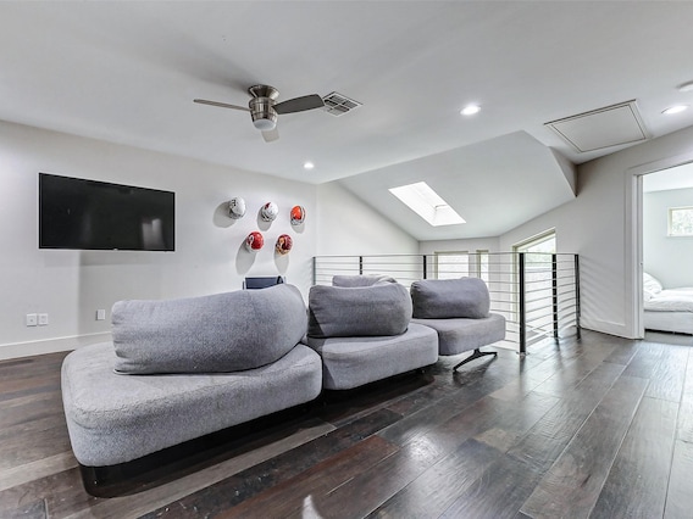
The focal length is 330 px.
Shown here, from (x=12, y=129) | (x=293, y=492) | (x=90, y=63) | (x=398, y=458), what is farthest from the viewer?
(x=12, y=129)

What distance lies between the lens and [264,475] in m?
1.42

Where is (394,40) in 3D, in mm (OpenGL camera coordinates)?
(301, 1396, -2119)

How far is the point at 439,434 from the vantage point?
1811mm

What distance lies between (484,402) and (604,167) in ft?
13.2

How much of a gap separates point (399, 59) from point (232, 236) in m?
3.37

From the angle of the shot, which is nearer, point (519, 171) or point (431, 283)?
point (431, 283)

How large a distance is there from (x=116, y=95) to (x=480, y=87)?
9.86ft

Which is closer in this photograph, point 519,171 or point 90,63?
point 90,63

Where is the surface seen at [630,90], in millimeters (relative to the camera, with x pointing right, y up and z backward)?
(2338, 1398, -2858)

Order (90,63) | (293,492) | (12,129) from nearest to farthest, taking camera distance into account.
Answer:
(293,492), (90,63), (12,129)

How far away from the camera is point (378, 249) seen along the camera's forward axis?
7114 mm

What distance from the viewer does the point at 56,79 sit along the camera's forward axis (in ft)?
7.86

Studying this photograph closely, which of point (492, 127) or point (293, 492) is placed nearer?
point (293, 492)

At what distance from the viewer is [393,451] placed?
1632 mm

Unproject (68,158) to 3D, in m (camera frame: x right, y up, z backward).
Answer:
(-3.03, 1.10, -3.43)

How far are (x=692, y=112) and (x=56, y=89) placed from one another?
5.72 m

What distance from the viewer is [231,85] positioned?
2571 mm

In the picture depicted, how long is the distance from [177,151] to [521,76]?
3774 mm

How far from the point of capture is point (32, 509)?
3.89ft

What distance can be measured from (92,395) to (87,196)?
9.65ft

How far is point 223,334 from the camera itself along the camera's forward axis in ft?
5.05

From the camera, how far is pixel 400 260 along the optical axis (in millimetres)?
7412
